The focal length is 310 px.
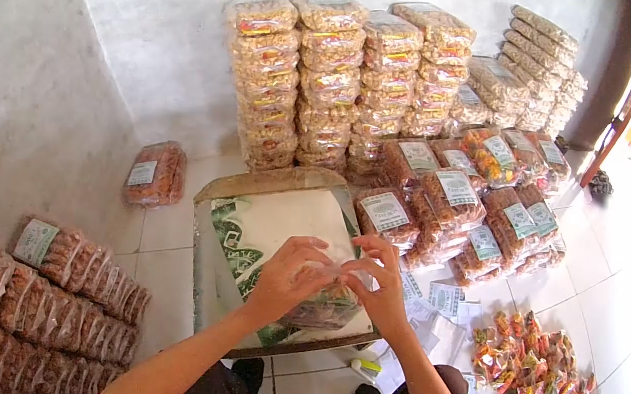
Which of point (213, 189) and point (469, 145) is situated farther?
point (469, 145)

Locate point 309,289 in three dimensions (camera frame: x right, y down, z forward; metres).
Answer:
(-0.005, 0.116, 0.376)

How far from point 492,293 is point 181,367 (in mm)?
922

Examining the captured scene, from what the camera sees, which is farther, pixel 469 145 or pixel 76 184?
pixel 469 145

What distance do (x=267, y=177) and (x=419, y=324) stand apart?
56.7 cm

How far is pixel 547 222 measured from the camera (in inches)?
28.74

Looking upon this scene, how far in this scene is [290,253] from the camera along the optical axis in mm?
386

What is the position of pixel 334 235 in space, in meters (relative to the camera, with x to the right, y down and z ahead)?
(0.044, 0.089, 0.716)

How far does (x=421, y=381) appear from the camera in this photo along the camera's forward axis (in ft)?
1.054

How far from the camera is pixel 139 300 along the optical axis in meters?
0.687

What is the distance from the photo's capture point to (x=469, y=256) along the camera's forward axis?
794 millimetres

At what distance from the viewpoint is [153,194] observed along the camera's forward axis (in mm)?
894

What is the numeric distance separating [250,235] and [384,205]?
34.1cm

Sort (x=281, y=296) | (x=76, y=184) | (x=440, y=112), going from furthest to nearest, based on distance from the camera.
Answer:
(x=440, y=112), (x=76, y=184), (x=281, y=296)

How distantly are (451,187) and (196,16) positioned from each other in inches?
32.41

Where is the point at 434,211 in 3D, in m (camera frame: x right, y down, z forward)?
(0.291, 0.028, 0.712)

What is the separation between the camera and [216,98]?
964mm

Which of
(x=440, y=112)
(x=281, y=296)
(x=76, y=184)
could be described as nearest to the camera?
(x=281, y=296)

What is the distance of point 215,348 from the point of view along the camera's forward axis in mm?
320

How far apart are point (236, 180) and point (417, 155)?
49.9cm

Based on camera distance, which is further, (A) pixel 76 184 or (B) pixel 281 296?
(A) pixel 76 184

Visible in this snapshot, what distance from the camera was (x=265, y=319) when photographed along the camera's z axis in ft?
1.185

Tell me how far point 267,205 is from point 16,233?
0.605 metres
